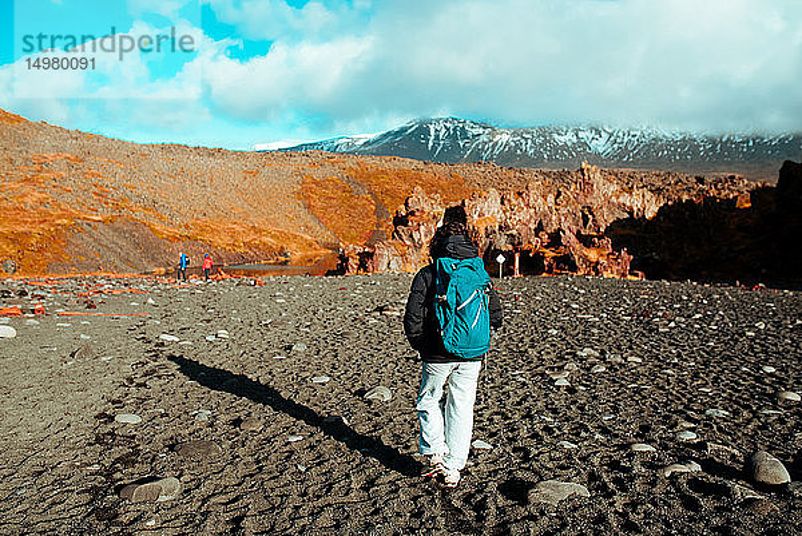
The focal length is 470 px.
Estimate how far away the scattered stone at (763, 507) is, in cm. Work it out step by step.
Opposite edges: (750, 509), (774, 503)
Real size ≈ 22.2 cm
Size in pixels = √((774 - 750)² + (509 - 503)²) = 25 px
Depth = focal length · real size / size in pixels = 470 · 22.2 / 25 = 417.4 cm
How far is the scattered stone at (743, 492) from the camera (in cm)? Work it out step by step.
Opposite edges: (726, 482), (764, 499)
Real size ≈ 39.6 cm
Size in pixels = √((764 - 726)² + (499 - 482)²) = 42 px
Depth = focal length · real size / size in pixels = 470 · 39.6 / 42 = 443.1 cm
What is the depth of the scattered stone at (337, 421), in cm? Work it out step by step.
Opposite edges: (323, 419), (349, 423)
Real size ≈ 37.3 cm
Size in pixels = √((349 - 323)² + (423 - 419)²) = 26 px
Depth = focal length · real size / size in pixels = 470 · 37.3 / 26 = 674.3 cm
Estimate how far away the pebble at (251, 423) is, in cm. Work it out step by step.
Opposite edges: (240, 424), (263, 426)
Real size ≈ 33.8 cm
Size in pixels = √((263 - 240)² + (426 - 424)²) = 23 px
Depth = focal length · real size / size in pixels = 470 · 33.8 / 23 = 690.7 cm
